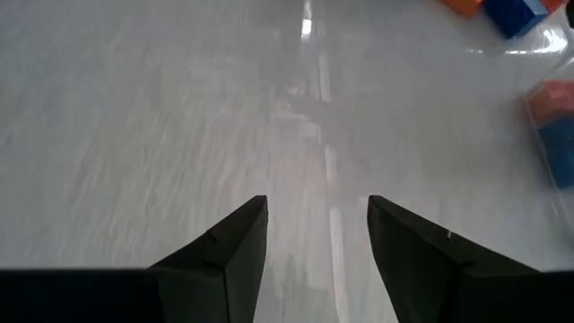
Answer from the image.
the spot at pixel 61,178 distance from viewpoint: 20.7 centimeters.
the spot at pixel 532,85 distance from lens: 30.2 centimeters.
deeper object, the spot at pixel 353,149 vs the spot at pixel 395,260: The spot at pixel 353,149.
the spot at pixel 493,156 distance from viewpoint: 26.1 centimeters.
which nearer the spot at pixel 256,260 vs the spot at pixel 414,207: The spot at pixel 256,260.
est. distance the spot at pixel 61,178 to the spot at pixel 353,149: 22.3 centimeters.
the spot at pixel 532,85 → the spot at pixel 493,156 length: 11.0 centimeters.
